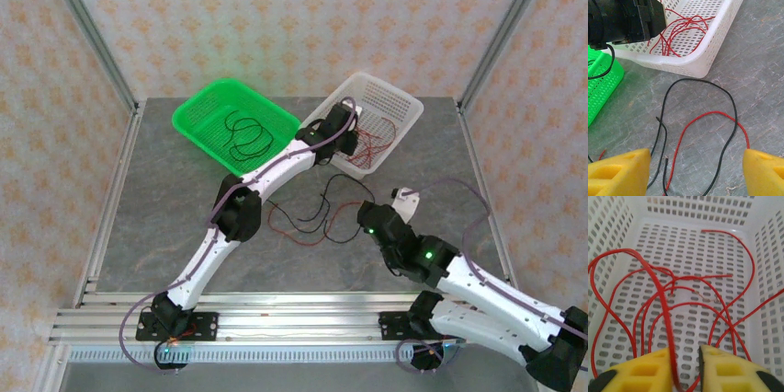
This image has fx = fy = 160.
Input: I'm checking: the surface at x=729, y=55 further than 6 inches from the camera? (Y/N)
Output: Y
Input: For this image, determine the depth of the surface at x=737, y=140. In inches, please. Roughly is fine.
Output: 10
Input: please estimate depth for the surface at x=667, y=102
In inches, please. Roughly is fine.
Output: 14
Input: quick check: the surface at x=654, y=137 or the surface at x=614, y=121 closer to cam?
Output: surface at x=654, y=137
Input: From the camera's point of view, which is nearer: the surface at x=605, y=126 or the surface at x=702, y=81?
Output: surface at x=702, y=81
